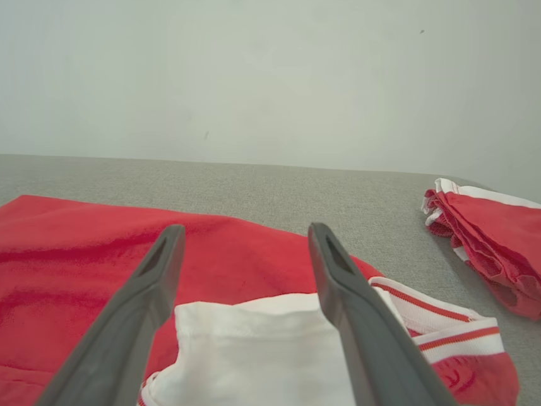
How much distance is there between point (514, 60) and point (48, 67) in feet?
2.876

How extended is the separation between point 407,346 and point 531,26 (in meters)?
0.724

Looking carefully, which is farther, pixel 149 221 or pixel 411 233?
pixel 411 233

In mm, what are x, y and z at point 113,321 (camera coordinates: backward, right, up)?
(-69, -37, -28)

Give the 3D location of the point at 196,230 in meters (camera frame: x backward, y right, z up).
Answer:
(-0.234, -0.057, -0.021)

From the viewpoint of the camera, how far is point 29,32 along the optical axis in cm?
57.4

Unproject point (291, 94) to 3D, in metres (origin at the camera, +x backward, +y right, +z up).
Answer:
(-0.611, 0.041, 0.208)

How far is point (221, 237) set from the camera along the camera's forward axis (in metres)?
0.230

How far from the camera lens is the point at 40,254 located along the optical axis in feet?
0.710

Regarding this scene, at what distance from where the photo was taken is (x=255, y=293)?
0.667 feet

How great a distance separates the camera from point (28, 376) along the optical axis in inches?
6.37

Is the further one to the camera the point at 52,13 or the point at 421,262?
the point at 52,13

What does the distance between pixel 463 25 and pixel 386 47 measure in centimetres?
13.1

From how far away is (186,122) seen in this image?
0.638 meters

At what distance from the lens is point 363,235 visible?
31.7cm

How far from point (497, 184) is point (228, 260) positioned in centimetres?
68.2

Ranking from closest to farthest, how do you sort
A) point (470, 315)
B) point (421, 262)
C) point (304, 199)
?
point (470, 315)
point (421, 262)
point (304, 199)

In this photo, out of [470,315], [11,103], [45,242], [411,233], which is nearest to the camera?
[470,315]

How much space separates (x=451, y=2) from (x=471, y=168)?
1.020 ft

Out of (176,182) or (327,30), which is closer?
(176,182)

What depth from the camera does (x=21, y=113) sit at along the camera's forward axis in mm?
638

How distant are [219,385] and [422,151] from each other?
632mm

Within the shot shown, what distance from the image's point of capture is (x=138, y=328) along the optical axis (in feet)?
0.230
